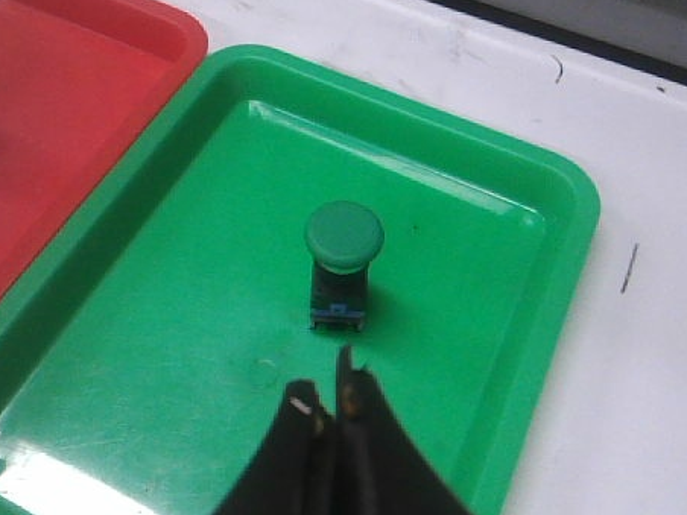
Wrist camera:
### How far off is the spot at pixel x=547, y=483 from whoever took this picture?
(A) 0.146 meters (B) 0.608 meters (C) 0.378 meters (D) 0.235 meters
(C) 0.378 meters

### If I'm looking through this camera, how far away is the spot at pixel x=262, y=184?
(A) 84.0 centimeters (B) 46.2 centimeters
(B) 46.2 centimeters

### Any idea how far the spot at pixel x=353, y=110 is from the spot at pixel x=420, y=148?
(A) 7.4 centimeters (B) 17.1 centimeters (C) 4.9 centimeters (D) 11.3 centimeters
(C) 4.9 centimeters

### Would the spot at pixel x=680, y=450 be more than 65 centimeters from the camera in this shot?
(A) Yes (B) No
(B) No

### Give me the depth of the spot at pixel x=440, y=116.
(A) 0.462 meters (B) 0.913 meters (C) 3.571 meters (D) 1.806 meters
(A) 0.462 meters

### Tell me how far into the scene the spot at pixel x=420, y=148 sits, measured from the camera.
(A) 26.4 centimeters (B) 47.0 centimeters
(B) 47.0 centimeters

